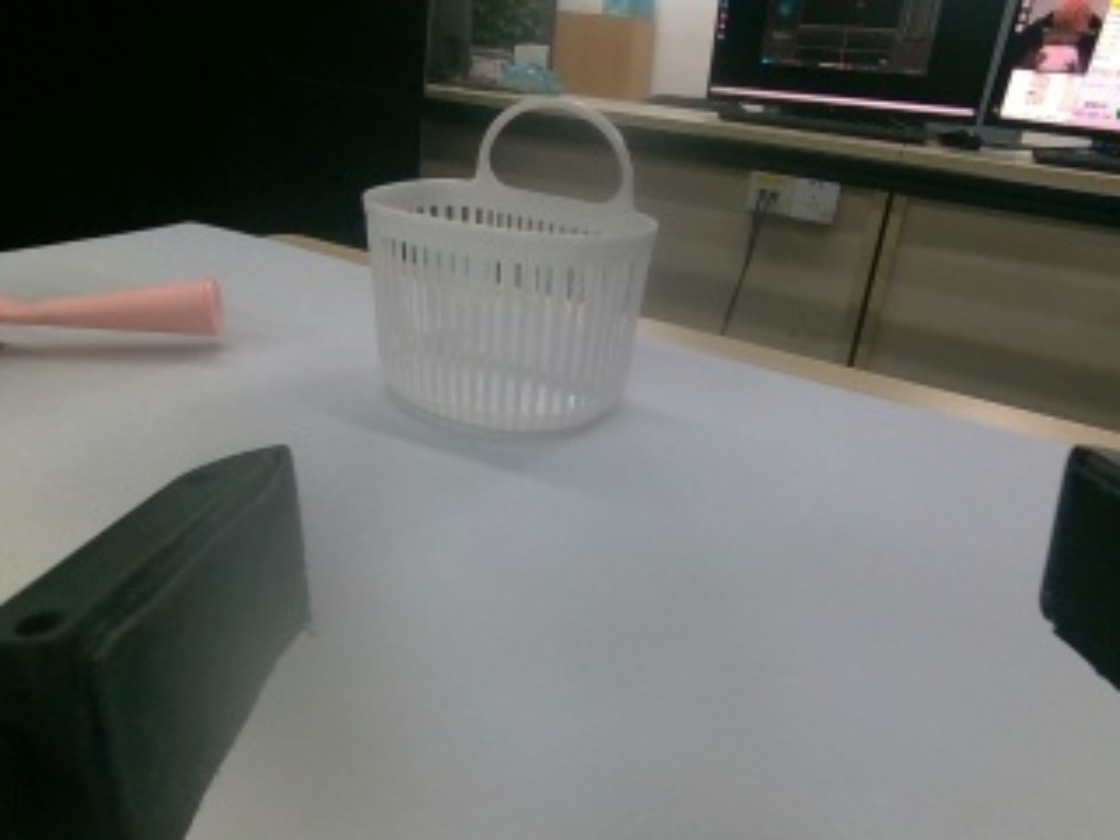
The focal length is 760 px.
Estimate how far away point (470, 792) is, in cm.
18.2
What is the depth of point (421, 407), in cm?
36.5
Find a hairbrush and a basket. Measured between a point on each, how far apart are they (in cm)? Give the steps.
Hairbrush: at (71, 306), depth ≈ 37.1 cm
Basket: at (509, 313), depth ≈ 32.1 cm
Offset across the image ≈ 22.2 cm
Depth offset = 37.1 − 32.1 = 5.0 cm
Total distance = √(offset across the image² + depth offset²) = √(22.2² + 5.0²) = 22.8 cm
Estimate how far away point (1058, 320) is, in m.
1.36
